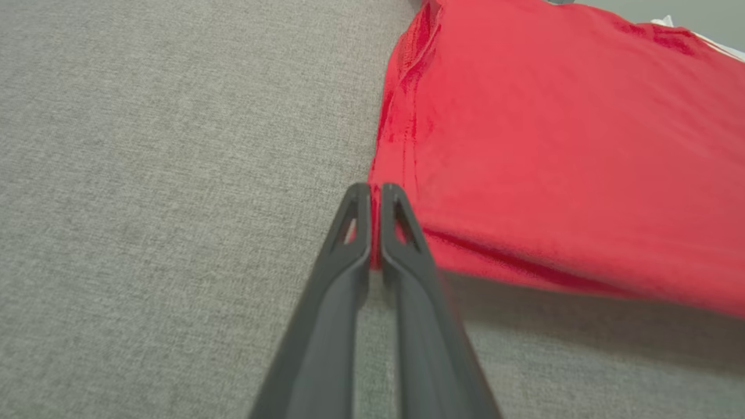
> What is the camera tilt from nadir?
31 degrees
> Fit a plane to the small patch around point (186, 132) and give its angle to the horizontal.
0 degrees
